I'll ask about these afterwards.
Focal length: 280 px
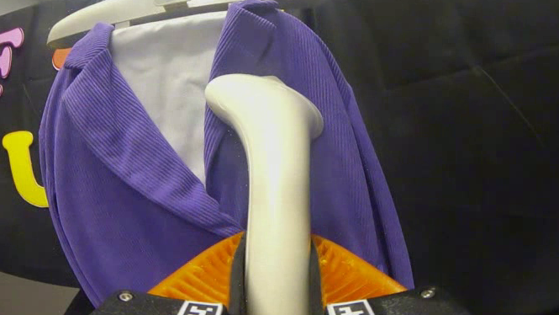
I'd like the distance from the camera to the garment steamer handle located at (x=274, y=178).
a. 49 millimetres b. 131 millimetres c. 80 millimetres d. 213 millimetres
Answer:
b
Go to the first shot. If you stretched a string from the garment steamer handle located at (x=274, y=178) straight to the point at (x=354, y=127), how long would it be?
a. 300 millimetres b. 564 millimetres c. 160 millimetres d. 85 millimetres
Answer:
c
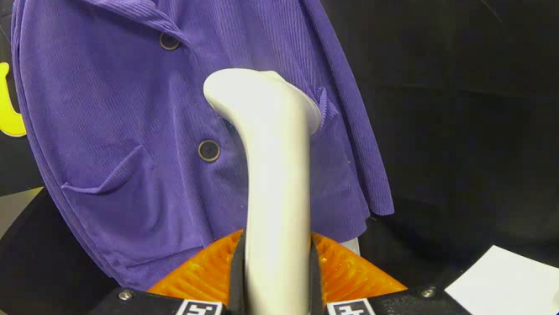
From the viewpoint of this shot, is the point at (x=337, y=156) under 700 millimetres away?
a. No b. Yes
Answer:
b
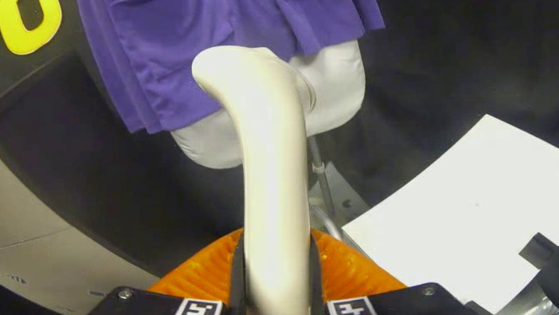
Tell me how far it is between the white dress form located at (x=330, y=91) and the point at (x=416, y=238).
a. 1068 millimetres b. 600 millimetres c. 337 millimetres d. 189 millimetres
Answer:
c
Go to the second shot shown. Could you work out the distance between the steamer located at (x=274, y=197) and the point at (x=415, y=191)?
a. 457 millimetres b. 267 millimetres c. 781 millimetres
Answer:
c
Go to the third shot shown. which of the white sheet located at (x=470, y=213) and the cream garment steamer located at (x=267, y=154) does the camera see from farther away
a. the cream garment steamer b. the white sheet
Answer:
b
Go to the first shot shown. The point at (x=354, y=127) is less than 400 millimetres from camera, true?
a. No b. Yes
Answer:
b
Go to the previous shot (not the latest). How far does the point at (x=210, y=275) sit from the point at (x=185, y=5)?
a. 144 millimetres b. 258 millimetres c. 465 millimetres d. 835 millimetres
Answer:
b
